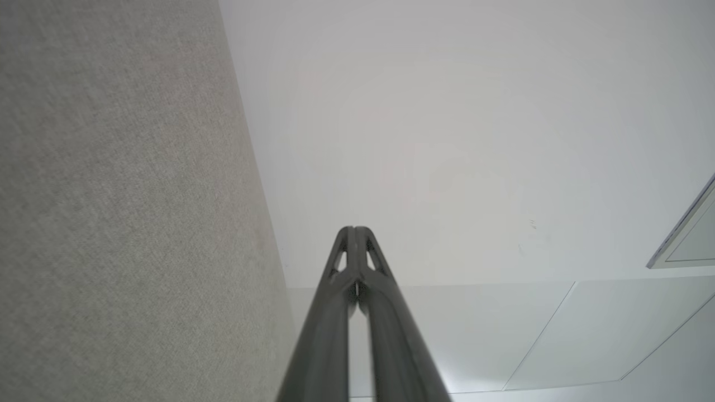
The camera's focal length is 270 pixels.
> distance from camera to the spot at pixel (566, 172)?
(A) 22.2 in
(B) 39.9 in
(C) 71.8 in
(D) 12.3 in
(A) 22.2 in
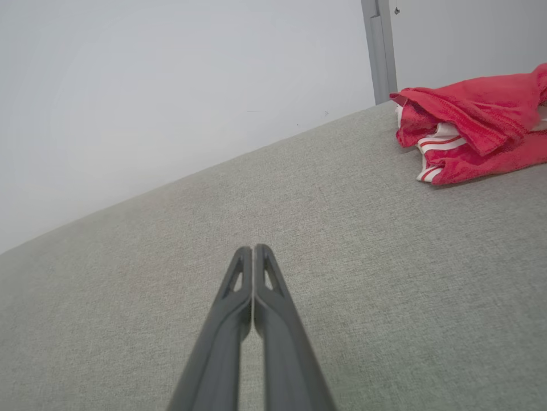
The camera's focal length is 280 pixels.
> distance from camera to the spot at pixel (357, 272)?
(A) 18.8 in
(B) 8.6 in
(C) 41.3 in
(B) 8.6 in
